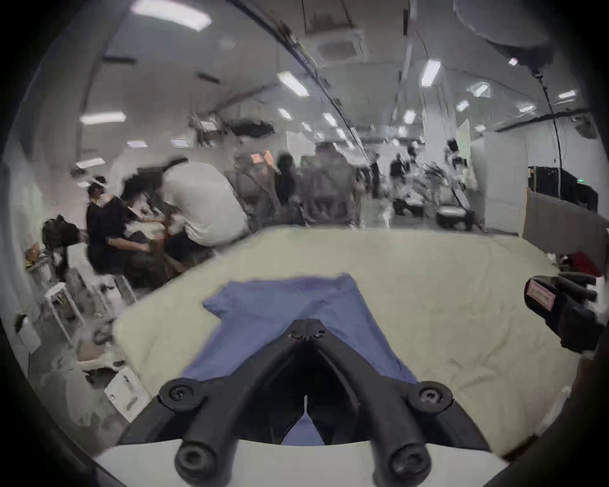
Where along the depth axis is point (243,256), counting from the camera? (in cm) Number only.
86.7

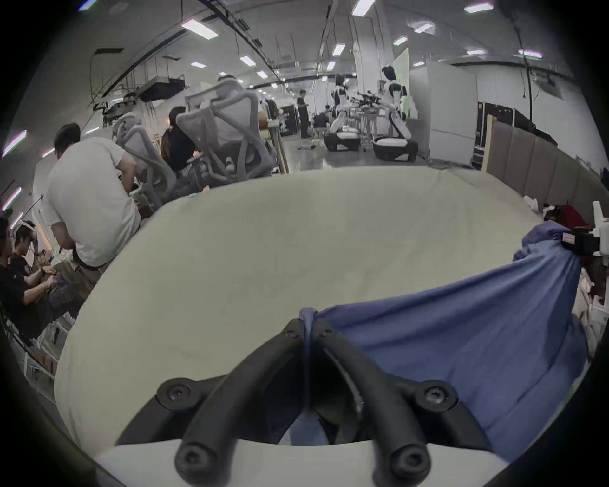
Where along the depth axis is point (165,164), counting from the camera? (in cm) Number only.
91.9

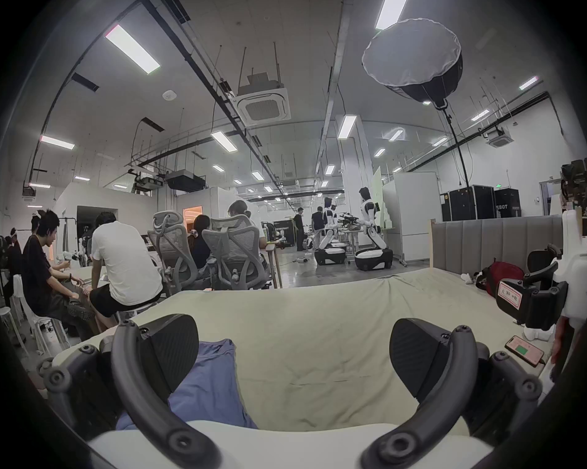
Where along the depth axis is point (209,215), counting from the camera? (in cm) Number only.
681.4

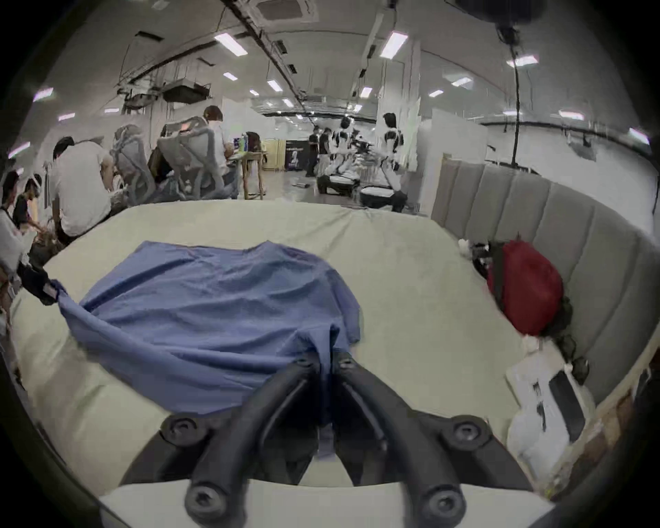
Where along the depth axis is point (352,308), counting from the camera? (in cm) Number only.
31.0

